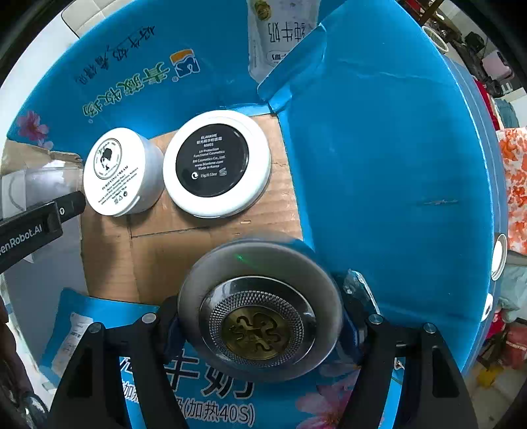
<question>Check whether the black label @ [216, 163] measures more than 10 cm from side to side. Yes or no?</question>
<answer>No</answer>
